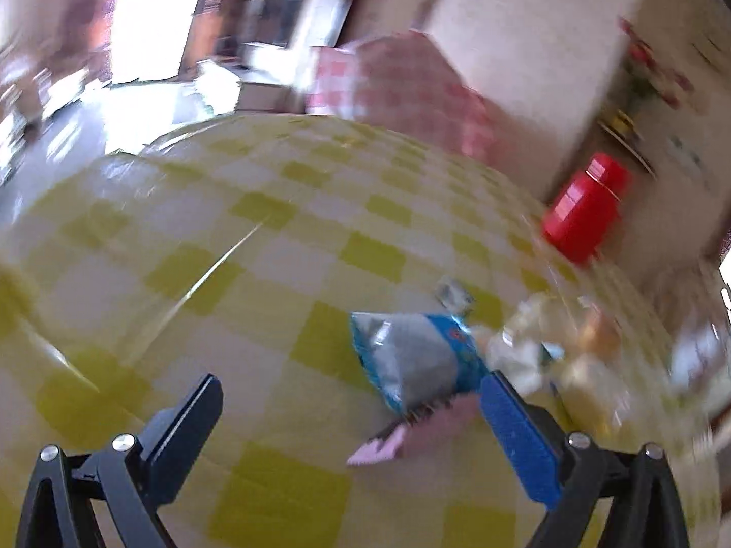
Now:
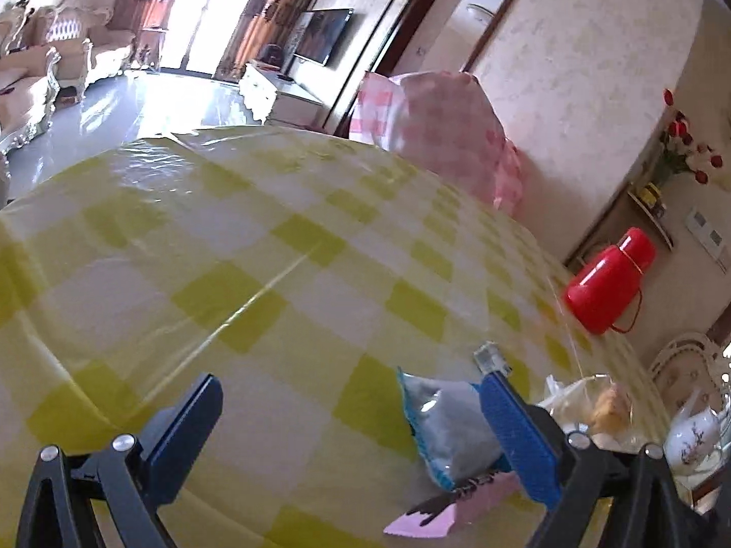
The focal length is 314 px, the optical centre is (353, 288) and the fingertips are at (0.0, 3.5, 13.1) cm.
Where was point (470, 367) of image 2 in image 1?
[432, 303]
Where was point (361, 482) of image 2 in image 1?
[318, 414]
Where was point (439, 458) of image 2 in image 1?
[391, 384]
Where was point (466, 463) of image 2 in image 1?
[419, 387]
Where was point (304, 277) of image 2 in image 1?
[259, 243]
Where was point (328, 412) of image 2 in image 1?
[285, 355]
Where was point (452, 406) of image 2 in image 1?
[404, 337]
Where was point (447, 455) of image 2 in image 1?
[398, 380]
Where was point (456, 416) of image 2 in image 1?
[407, 345]
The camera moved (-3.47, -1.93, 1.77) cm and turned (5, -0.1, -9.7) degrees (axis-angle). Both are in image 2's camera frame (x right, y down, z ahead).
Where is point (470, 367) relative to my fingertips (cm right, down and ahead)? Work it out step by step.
Match in image 1: (432, 303)
Lens distortion: too large to triangulate
Estimated depth ~ 25.1 cm
Right of the camera ~ 10.2 cm
Down from the camera ~ 6.8 cm
Offset = (right, down, depth) - fingertips = (10.2, 6.8, 25.1) - (0.0, 3.5, 13.1) = (10.2, 3.3, 12.0) cm
Between the fingers? no
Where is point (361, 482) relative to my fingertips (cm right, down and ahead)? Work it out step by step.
Match in image 1: (318, 414)
Lens distortion: large, but it has little effect on this depth
Corrected for the turn = (318, 414) rotated by (-5, 0.1, 9.7) degrees = (293, 439)
Parallax in x = 293 - 361 = -68 px
Pixels from centre = 293 - 353 = -60 px
Depth = (focal length * move right - pixels from centre * move ahead) / parallax = (314 * (-3.47) - (-60) * 1.77) / (-68) = (-1089.58 - (-106.2)) / (-68) = -983.38 / (-68) = 14.5 cm
Right of the camera ~ 0.4 cm
Down from the camera ~ 10.4 cm
Offset = (right, down, depth) - fingertips = (0.4, 10.4, 14.5) - (0.0, 3.5, 13.1) = (0.4, 6.9, 1.4) cm
Between the fingers? no
